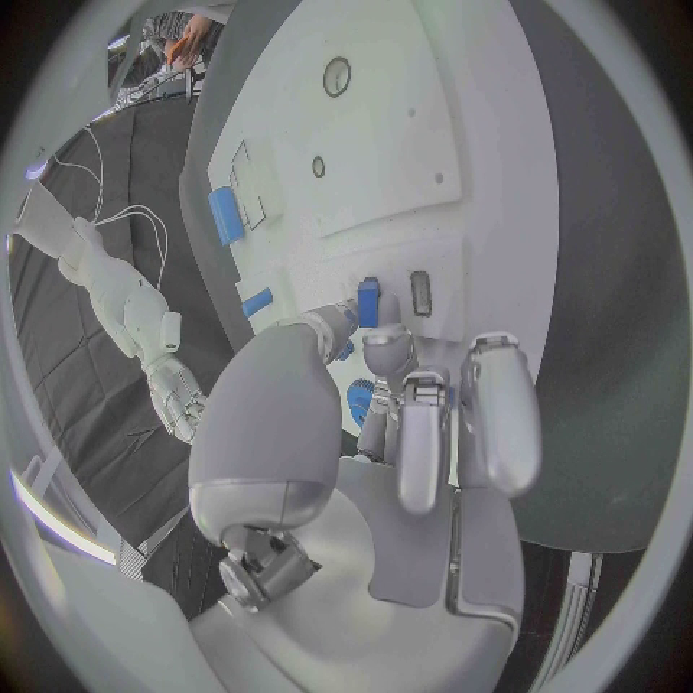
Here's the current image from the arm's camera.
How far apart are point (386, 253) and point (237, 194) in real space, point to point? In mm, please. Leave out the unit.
188

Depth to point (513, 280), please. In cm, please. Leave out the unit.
8.1

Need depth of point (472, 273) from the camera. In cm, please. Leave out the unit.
9.5

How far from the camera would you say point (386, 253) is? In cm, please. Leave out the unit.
11.7

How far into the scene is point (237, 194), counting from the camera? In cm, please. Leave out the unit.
17.7

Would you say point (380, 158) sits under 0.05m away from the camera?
No

